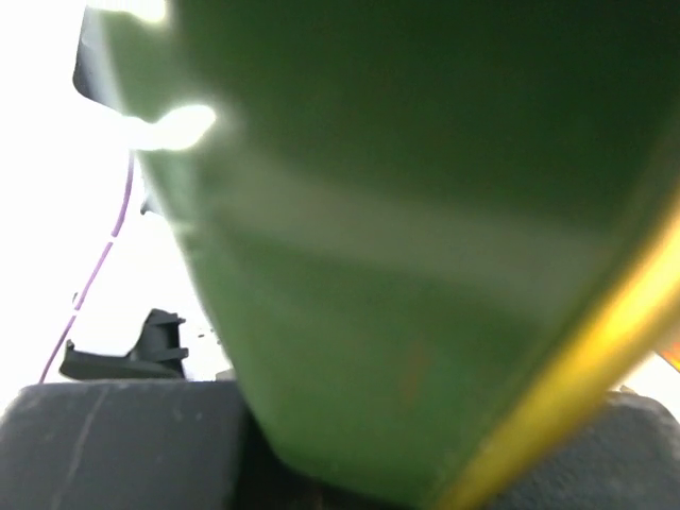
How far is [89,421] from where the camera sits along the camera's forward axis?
32 millimetres

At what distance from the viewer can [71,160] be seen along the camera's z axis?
2.002ft

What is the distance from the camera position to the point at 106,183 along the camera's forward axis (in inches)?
25.11

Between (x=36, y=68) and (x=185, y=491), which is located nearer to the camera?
(x=185, y=491)

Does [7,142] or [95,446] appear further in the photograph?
[7,142]

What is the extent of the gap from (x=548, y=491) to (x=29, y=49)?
0.714 meters

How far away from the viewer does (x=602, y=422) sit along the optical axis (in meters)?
0.033

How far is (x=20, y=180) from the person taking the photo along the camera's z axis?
23.94 inches

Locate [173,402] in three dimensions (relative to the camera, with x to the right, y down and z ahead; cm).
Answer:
(-1.4, 1.1, 3.3)

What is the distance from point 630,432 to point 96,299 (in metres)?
0.438

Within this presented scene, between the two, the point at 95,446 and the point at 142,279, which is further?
the point at 142,279

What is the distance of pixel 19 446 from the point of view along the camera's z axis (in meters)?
0.031

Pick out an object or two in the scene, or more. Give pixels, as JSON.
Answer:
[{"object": "lid", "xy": [404, 244]}]

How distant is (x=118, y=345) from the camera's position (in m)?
0.420

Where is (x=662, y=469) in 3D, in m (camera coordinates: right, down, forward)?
(0.023, 0.015, 0.030)

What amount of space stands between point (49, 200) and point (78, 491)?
2.470 feet

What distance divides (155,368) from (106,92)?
27.8 centimetres

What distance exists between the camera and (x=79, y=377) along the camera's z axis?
40.7 centimetres
